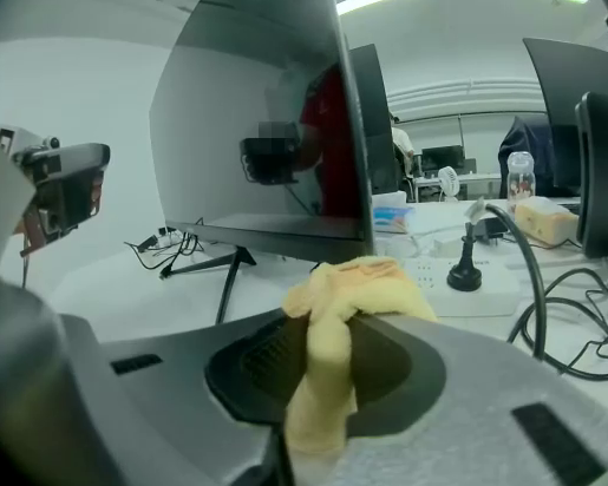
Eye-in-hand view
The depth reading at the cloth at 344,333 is nine centimetres.
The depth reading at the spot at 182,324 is twenty-four centimetres.
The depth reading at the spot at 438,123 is two hundred seven centimetres.
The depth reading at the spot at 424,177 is two hundred thirty-three centimetres.
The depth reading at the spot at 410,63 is one hundred sixty-five centimetres.
